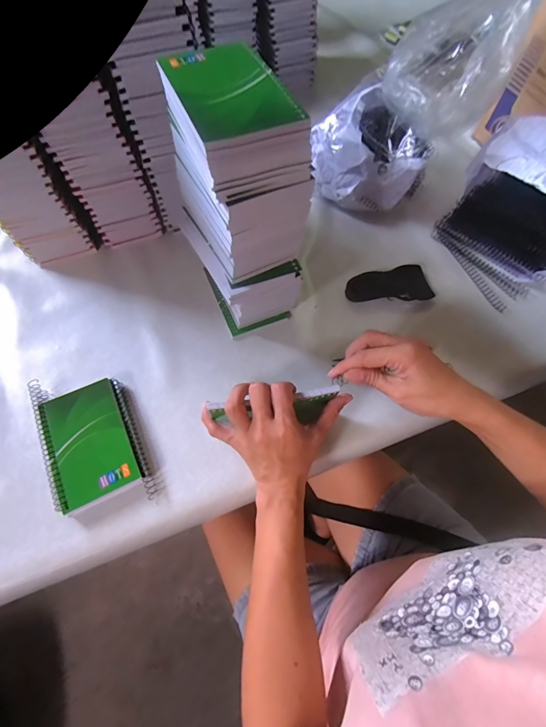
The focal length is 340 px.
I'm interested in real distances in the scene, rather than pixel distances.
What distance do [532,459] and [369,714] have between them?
0.772 ft

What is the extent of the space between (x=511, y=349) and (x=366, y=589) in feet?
1.157

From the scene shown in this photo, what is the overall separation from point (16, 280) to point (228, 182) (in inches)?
16.27

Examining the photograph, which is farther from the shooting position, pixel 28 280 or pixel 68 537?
pixel 28 280

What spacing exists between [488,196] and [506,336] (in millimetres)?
207

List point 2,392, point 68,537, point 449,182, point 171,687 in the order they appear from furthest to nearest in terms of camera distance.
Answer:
point 171,687, point 449,182, point 2,392, point 68,537

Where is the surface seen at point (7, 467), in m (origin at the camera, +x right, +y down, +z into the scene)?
(-0.288, 0.113, 0.373)

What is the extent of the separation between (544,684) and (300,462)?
0.204 meters

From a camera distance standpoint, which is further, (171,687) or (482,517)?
(482,517)

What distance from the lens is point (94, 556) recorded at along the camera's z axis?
33.7 cm

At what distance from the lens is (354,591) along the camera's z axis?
1.342 ft

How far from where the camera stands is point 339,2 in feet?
3.287

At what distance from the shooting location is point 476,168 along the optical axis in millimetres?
524

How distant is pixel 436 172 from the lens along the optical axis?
1.909ft

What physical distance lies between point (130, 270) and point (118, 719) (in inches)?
42.12

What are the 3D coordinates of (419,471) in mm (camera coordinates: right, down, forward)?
(490, 363, 1151)

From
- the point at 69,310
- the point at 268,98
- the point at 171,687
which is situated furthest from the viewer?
the point at 171,687

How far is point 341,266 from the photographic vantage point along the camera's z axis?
0.499m

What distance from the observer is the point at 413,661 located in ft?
0.675

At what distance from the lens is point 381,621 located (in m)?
0.261

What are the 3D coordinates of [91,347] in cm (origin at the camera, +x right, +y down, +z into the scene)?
(-23.8, -2.1, 45.0)

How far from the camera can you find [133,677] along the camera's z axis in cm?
86.3

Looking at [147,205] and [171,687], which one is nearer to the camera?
[147,205]
